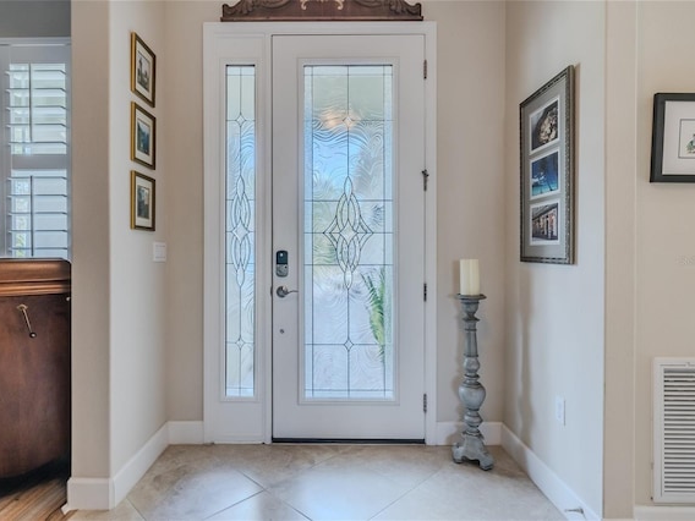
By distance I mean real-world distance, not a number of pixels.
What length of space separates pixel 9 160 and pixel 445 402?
9.92ft

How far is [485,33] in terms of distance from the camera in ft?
7.63

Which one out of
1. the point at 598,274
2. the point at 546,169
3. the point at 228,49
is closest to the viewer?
the point at 598,274

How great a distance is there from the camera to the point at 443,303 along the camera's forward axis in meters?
2.33

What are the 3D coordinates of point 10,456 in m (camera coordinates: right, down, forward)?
(-1.52, 0.88, 1.66)

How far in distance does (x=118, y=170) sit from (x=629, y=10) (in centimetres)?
220

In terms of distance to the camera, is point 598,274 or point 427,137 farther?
point 427,137

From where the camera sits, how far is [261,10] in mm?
2273

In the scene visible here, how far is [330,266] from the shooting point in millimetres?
2312

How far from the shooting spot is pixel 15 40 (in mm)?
2249

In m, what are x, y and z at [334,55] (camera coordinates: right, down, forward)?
(-0.08, -1.22, 2.28)

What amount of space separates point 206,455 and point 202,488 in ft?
1.10

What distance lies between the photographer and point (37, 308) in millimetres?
1692

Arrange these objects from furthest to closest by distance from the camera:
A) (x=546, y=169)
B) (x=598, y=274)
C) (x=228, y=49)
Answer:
(x=228, y=49) > (x=546, y=169) > (x=598, y=274)

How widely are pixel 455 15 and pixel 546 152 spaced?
1.08 metres

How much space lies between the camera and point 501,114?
2.34m

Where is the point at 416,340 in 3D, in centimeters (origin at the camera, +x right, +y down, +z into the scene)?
(41, 48, 231)

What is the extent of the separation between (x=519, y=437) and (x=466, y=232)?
1172mm

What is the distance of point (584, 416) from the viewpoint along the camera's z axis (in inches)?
63.9

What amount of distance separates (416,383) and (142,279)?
1.65 metres

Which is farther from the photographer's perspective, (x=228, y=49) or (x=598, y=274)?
(x=228, y=49)

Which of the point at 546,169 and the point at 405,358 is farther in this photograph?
the point at 405,358

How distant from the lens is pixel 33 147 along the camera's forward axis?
7.36ft
